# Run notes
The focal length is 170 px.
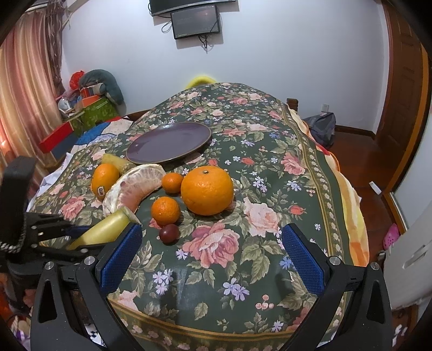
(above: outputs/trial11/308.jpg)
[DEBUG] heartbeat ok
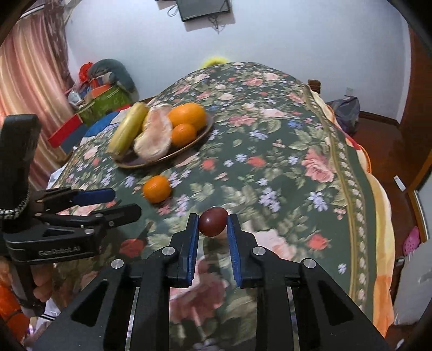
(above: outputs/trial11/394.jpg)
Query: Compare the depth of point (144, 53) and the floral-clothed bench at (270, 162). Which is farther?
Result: point (144, 53)
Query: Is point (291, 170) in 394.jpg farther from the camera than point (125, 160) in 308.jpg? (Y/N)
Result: N
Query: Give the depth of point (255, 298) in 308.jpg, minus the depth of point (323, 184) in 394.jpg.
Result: -43 mm
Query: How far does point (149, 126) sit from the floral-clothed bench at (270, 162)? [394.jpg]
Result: approximately 181 mm
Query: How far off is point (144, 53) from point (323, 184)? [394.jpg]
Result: approximately 1731 mm
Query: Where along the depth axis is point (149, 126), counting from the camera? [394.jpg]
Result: approximately 231 mm
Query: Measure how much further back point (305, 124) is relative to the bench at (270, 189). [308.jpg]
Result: approximately 316 mm
